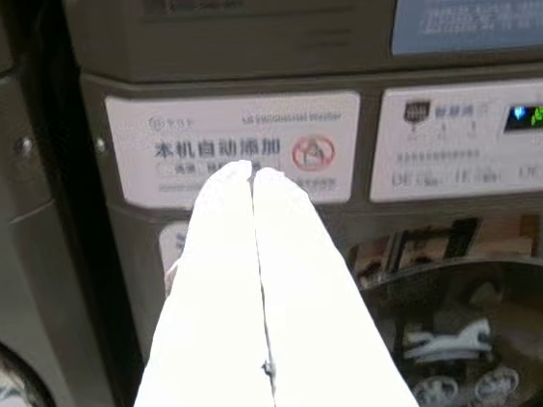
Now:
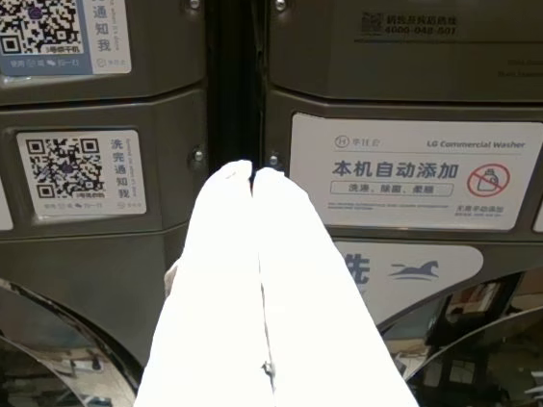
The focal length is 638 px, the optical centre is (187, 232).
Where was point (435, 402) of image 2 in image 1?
hidden
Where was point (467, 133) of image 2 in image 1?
[280, 107]
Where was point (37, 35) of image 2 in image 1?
out of view
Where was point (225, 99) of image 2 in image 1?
[46, 85]
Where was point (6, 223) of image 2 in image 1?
out of view
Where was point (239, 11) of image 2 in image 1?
out of view
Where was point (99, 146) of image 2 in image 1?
out of view
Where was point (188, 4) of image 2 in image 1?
out of view
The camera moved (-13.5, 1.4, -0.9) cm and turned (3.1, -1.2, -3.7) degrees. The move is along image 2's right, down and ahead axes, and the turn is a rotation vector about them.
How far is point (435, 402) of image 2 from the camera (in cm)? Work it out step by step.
Same point in image 1: hidden, so can't triangulate
Depth ≈ 74.2 cm
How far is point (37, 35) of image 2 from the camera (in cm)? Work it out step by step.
Same point in image 1: out of view, so can't triangulate
Depth ≈ 47.3 cm
